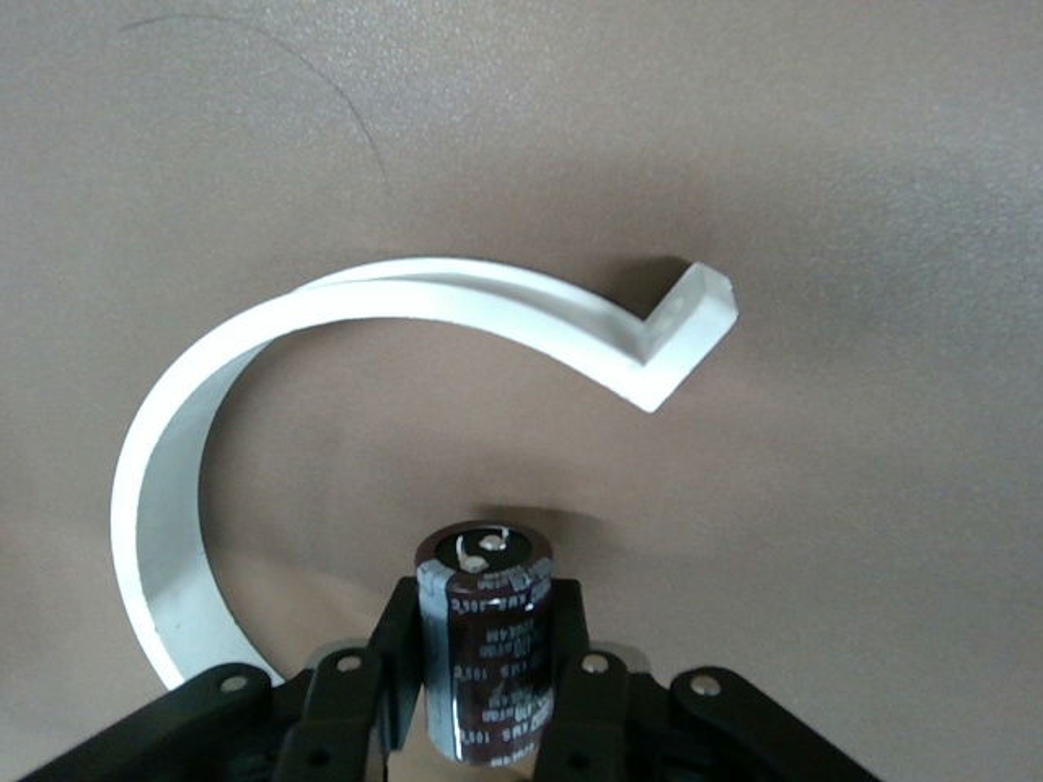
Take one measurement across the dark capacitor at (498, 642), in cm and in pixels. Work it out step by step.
Actual span ≈ 2.7 cm
Endpoints: (422, 644), (551, 642)
Span in the image = √((551 − 422)² + (644 − 642)²) = 129 px
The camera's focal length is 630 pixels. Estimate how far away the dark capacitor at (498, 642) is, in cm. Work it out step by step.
Distance = focal length × actual span / span in the image = 630 × 2.7 / 129 = 13.2 cm
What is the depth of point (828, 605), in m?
0.16
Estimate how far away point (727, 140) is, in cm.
12.6
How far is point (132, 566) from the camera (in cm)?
15.5
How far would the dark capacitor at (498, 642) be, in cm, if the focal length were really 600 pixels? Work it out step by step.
Distance = focal length × actual span / span in the image = 600 × 2.7 / 129 = 12.6 cm
